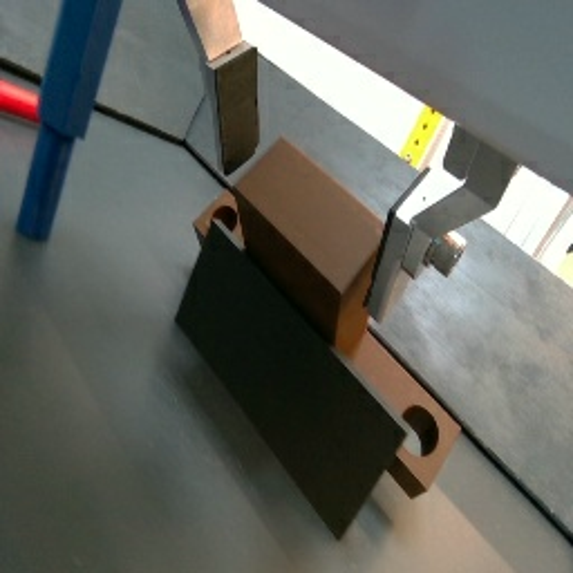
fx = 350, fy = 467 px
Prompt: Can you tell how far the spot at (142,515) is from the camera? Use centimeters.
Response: That's 11.0 centimeters.

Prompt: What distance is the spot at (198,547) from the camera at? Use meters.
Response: Estimated at 0.113 meters.

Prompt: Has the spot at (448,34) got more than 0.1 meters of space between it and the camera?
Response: no

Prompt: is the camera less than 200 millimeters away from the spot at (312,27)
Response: yes

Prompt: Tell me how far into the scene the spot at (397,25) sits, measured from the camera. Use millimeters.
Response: 68 millimeters.

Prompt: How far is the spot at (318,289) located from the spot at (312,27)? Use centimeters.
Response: It's about 7.3 centimeters.

